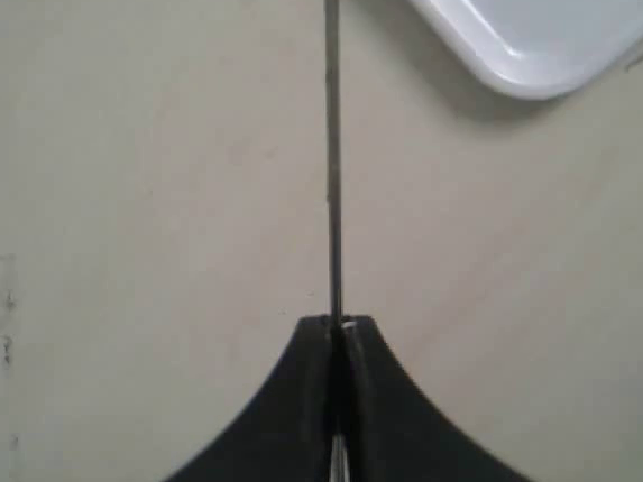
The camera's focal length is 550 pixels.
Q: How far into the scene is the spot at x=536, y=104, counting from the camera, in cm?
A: Maybe 21.6 cm.
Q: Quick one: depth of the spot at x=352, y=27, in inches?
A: 8.4 in from the camera.
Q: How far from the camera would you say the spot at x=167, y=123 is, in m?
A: Somewhere near 0.231 m.
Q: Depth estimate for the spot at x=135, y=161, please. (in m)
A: The depth is 0.236 m.
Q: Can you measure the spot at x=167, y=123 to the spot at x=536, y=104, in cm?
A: About 15.1 cm apart.
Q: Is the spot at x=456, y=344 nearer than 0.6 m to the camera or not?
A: yes
